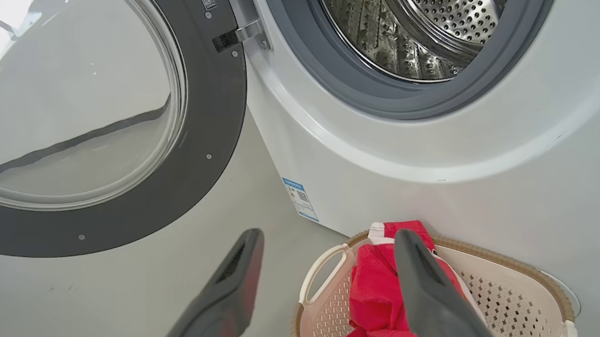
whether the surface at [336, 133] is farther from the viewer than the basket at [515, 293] yes
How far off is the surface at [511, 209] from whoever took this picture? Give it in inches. 12.9 in
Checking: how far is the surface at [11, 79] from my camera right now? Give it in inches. 15.2 in
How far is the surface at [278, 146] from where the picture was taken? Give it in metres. 0.600 m
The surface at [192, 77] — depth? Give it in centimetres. 45.4 cm
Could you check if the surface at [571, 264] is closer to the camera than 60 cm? yes
